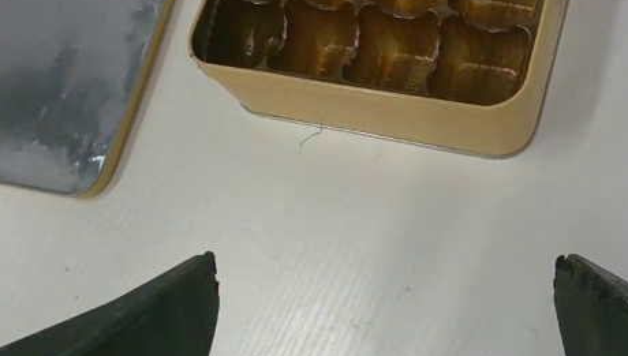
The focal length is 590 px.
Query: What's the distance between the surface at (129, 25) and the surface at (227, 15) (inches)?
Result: 4.8 in
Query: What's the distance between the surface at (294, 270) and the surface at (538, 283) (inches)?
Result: 5.0 in
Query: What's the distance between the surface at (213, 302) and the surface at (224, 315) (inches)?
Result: 7.3 in
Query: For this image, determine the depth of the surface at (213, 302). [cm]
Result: 14.8 cm
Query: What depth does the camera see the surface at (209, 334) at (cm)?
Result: 14.5 cm
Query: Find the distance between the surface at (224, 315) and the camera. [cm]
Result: 32.7 cm
